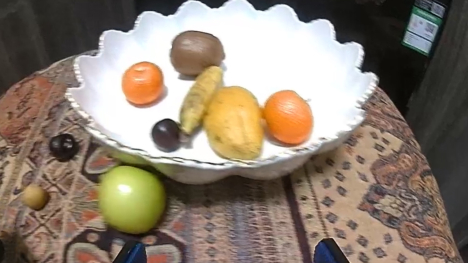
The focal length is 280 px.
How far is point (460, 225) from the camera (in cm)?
46.5
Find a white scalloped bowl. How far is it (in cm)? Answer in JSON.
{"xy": [274, 51], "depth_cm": 31.5}
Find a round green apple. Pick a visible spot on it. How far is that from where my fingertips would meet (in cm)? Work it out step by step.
Where the fingertips would meet: at (230, 244), depth: about 12.9 cm
Round green apple: at (132, 196), depth: about 17.3 cm
Forward = object depth - fingertip depth = 17.3 - 12.9 = 4.4 cm
Right of the fingertips: about -6.4 cm
Down from the fingertips: about -1.8 cm
Distance = sqrt(forward^2 + right^2 + down^2) = sqrt(4.4^2 + (-6.4)^2 + (-1.8)^2) = 8.0 cm
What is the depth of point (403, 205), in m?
0.20
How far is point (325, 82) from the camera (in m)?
0.27
